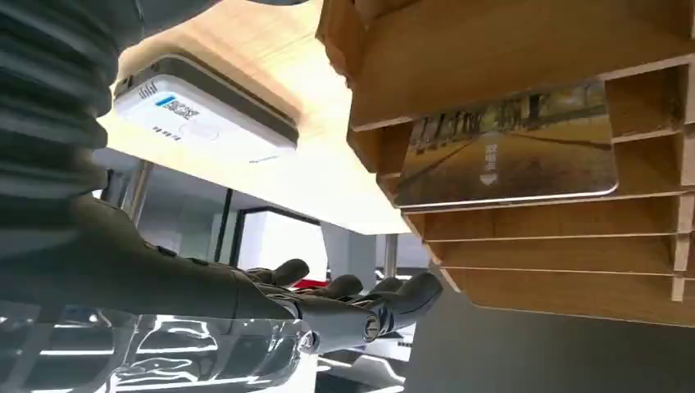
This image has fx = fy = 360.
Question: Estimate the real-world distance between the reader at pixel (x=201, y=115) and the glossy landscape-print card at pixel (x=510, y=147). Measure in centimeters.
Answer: 21.0 cm or so.

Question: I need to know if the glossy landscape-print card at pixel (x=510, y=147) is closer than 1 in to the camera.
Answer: no

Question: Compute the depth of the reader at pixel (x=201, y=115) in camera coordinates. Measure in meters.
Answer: Maybe 0.240 m.

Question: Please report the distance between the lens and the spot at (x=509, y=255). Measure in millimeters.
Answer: 170 mm.

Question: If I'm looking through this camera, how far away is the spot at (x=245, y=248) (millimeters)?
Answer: It's roughly 2603 mm from the lens.

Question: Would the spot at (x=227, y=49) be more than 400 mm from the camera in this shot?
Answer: no

